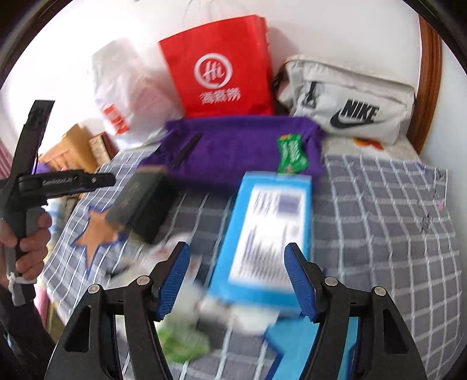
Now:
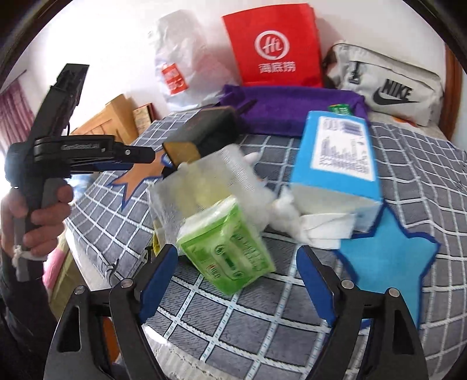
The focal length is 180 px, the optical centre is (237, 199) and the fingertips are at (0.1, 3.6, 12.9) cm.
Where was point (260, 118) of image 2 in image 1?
[197, 178]
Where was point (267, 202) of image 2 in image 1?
[196, 302]
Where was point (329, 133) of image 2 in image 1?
[258, 220]
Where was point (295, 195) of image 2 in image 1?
[219, 296]
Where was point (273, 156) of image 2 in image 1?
[208, 226]
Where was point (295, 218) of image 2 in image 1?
[222, 314]
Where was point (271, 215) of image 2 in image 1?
[199, 314]
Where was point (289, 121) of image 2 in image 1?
[225, 181]
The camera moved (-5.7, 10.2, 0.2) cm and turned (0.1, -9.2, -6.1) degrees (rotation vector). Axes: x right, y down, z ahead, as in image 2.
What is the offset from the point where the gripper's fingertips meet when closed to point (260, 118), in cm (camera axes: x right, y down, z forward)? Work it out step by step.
In image 1: (197, 178)
Lens distortion: too large to triangulate
Depth by eye ≈ 28.8 cm
Right of the camera ≈ 4.0 cm
Down from the camera ≈ -13.9 cm
Offset = (right, down, depth) - fingertips = (4.0, -13.9, 28.8) - (0.1, 3.6, 12.9) = (3.9, -17.5, 15.9) cm
Between the fingers? no
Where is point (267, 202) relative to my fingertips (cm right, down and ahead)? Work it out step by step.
In image 1: (196, 302)
Lens distortion: too large to triangulate
Depth by eye ≈ 16.7 cm
Right of the camera = (x - centre x) · depth / focal length = (267 - 237) · 16.7 / 180 = 2.8 cm
Down from the camera = (y - centre y) · depth / focal length = (202 - 199) · 16.7 / 180 = 0.3 cm
Offset = (right, down, depth) - fingertips = (2.8, 0.3, 16.7) - (0.1, 3.6, 12.9) = (2.7, -3.3, 3.8) cm
Between the fingers? no
